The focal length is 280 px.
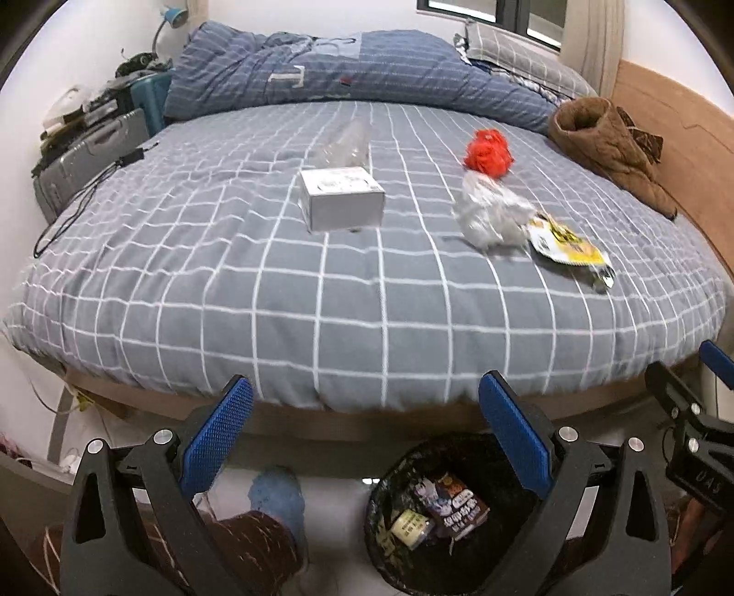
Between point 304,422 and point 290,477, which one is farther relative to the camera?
point 290,477

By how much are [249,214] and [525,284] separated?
0.886 feet

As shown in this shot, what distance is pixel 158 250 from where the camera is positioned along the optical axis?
0.237 metres

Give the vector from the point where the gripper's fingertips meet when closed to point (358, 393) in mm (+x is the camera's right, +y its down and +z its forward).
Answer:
(-4, 32, 65)

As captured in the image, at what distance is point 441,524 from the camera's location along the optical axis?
402mm

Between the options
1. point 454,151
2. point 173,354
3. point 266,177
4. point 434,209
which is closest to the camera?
point 173,354

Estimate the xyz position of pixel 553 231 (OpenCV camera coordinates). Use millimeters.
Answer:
(223, -82, 273)

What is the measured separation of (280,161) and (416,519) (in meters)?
0.689

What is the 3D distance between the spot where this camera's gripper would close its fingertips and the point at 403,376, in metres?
0.073

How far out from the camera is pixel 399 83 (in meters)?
0.718

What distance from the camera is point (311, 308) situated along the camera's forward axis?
202mm

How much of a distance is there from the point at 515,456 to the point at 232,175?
1.430ft

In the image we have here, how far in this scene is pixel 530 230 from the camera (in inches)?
10.51

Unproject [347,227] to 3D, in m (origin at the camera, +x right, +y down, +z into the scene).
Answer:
(-0.016, -0.070, 0.261)

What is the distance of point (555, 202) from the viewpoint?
34.2 cm

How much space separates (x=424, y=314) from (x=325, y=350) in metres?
0.076

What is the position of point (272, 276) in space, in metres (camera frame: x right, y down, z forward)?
(-0.071, -0.020, 0.211)

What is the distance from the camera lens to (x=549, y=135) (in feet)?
2.328

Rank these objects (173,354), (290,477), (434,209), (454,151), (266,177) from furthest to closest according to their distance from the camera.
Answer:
(290,477) > (454,151) > (266,177) > (434,209) > (173,354)

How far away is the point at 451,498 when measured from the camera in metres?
0.438

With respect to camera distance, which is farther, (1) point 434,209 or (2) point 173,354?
(1) point 434,209

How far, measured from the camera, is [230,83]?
669 mm

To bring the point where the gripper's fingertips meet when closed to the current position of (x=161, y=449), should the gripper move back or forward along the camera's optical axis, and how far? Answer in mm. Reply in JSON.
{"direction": "back", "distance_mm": 73}

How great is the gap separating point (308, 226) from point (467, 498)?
0.546 m

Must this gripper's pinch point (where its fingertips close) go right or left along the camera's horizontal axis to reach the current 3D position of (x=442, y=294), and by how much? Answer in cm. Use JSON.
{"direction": "right", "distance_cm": 6.0}

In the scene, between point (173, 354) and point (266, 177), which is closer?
point (173, 354)

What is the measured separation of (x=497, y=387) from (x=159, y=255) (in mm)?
306
